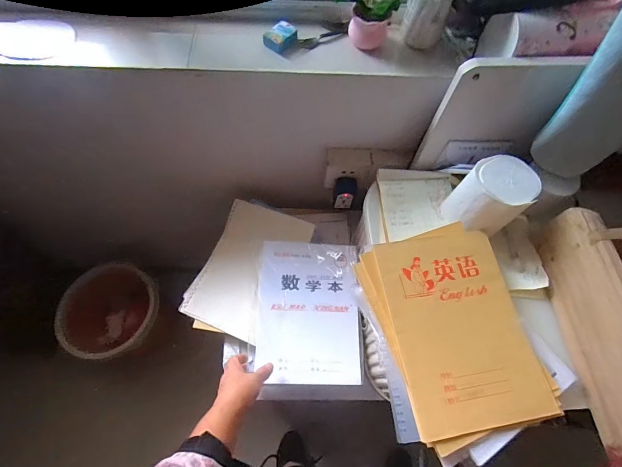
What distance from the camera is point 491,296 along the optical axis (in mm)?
477

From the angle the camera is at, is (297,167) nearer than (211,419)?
No

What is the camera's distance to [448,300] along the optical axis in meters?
0.468

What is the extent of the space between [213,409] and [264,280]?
249mm

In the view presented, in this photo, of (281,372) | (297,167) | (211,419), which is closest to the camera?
(211,419)

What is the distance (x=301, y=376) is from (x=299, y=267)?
194mm

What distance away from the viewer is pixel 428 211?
0.568 meters

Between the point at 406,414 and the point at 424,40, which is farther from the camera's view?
the point at 424,40

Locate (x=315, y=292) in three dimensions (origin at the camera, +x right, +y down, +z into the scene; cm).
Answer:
(0.8, 11.1, 62.2)

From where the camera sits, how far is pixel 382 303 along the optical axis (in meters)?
0.459

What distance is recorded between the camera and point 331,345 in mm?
588

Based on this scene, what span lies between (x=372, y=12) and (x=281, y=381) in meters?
0.584

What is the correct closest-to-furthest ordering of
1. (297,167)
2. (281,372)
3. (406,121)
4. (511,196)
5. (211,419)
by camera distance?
1. (211,419)
2. (511,196)
3. (281,372)
4. (406,121)
5. (297,167)

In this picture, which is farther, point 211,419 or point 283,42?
point 283,42

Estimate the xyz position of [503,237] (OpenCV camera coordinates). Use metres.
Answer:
(0.326, 0.006, 0.555)

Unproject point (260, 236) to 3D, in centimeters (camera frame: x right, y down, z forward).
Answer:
(-10.3, 0.6, 67.4)

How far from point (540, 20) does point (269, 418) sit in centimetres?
115.9

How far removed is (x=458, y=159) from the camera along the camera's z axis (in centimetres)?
56.1

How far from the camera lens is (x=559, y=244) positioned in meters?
0.493

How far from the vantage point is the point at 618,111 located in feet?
1.413

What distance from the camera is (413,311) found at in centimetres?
45.9

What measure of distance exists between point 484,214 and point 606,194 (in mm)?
293

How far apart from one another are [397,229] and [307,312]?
224 millimetres
